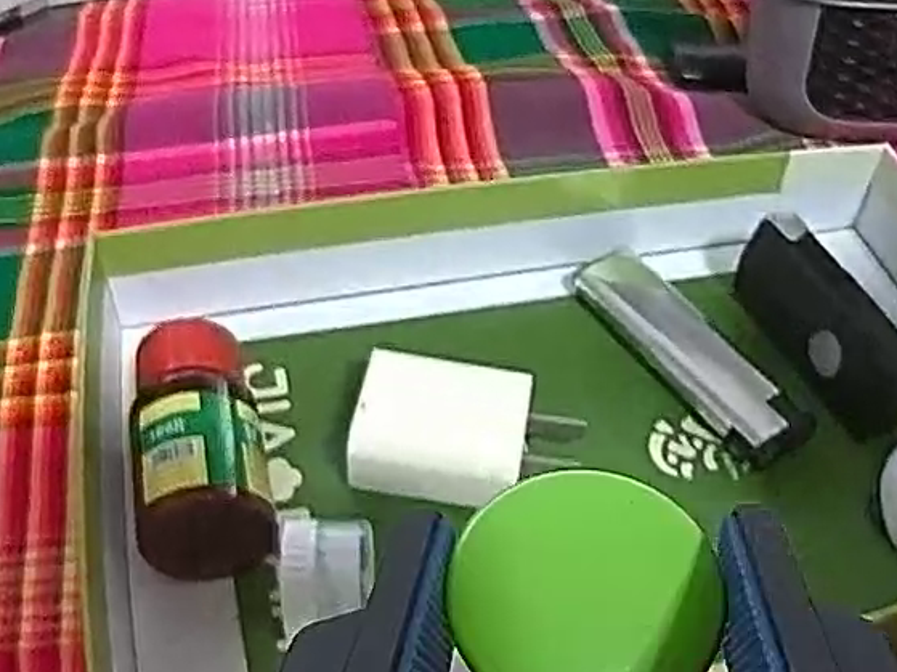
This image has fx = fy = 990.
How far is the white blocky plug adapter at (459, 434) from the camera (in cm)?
22.4
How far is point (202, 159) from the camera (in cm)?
31.2
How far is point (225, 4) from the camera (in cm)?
39.4
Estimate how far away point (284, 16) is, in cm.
39.2
